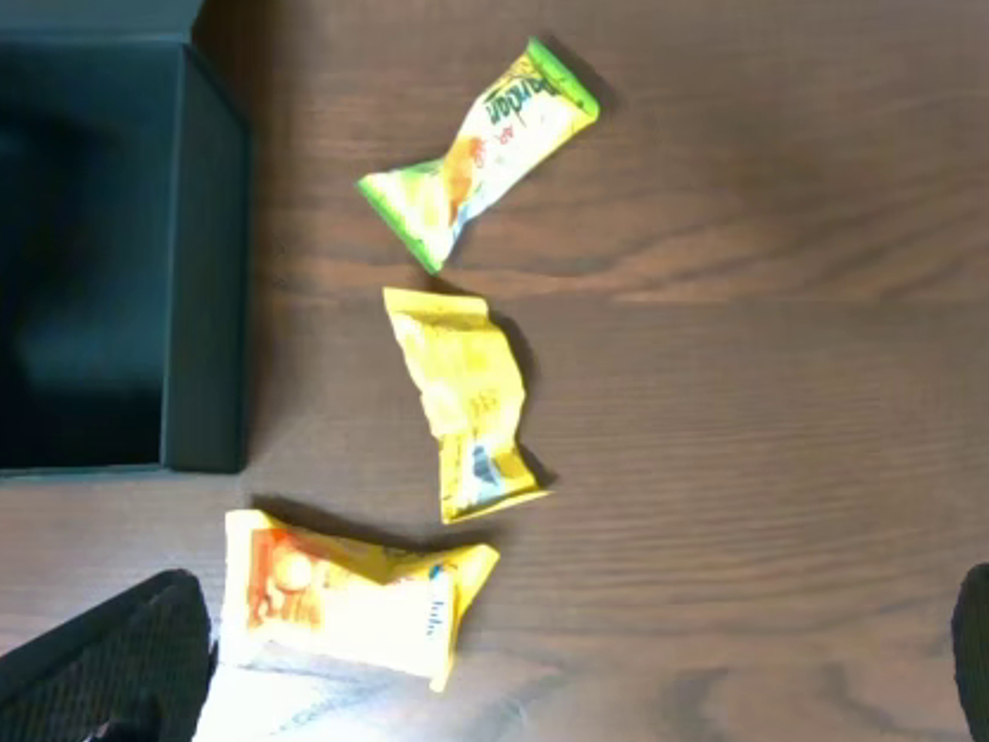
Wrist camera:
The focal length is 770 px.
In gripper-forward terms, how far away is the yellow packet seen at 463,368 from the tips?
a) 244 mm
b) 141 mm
a

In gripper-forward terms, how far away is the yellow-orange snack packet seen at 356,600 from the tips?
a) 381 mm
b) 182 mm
b

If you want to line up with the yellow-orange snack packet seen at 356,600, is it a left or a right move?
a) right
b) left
b

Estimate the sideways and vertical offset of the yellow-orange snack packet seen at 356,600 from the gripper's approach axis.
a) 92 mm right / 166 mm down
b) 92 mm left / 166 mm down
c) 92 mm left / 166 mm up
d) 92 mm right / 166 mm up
b

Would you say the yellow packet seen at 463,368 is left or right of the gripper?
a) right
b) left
b

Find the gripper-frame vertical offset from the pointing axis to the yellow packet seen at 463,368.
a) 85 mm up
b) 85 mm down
b

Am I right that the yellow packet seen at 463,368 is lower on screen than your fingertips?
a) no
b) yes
a

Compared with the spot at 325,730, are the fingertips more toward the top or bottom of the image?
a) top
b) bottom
a

